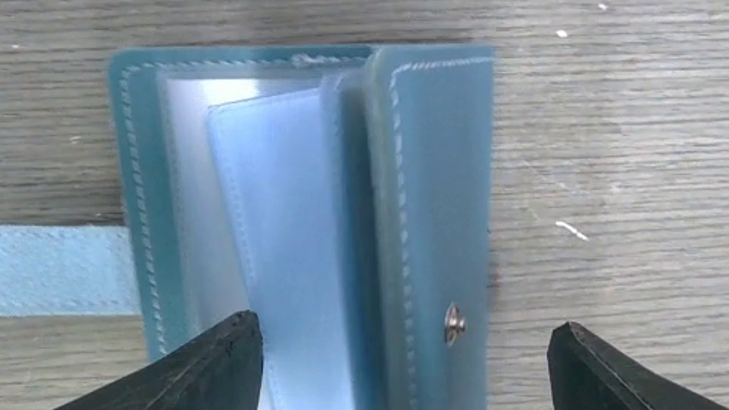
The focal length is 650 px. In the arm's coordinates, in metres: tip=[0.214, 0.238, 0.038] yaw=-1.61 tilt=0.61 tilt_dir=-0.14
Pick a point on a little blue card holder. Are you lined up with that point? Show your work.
Little blue card holder: pixel (441, 202)
Spot straight below the gripper: (405, 337)
Offset right in the picture ~ 0.007 m
Offset up in the picture ~ 0.033 m
Picture right, in the arm's axes = (cos(yaw), sin(yaw)) = (cos(-1.61), sin(-1.61)) = (-0.039, -0.999)
Picture up, in the arm's axes = (-sin(yaw), cos(yaw)) = (0.999, -0.039)
Move = offset right * picture right + offset up * picture up = 0.007 * (-0.039, -0.999) + 0.033 * (0.999, -0.039) = (0.033, -0.008) m
New position = tip + move = (0.214, 0.238) + (0.033, -0.008) = (0.247, 0.230) m
Length of the move = sqrt(0.033**2 + (-0.008)**2) = 0.034 m
Lined up (within 0.02 m)? 0.034 >= 0.02, so no
